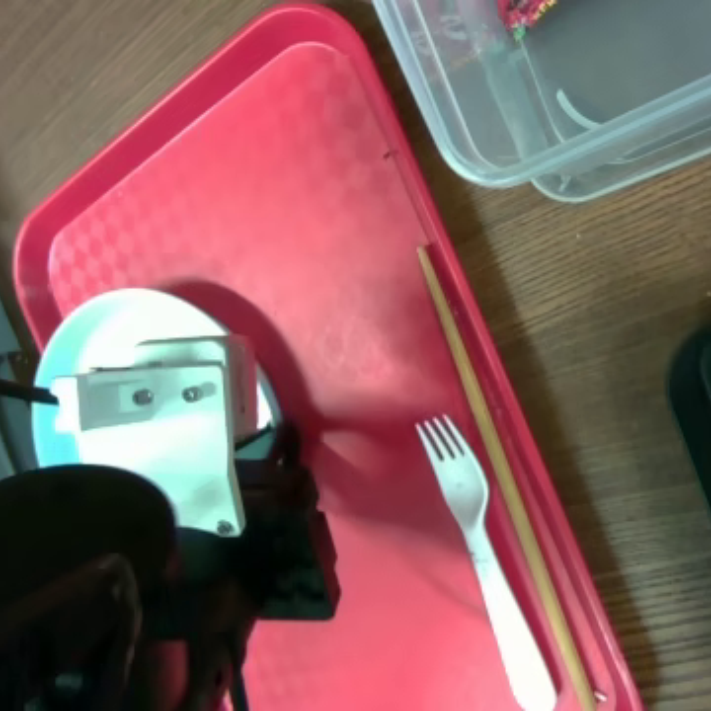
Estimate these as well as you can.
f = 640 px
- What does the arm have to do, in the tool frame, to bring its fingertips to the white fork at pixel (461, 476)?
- It's 0.3 inches right, 4.5 inches down and 7.5 inches forward in the gripper's frame.
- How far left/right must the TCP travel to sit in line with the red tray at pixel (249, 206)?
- Estimate: 4.2 inches left.
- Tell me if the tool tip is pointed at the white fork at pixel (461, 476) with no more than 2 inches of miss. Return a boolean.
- false
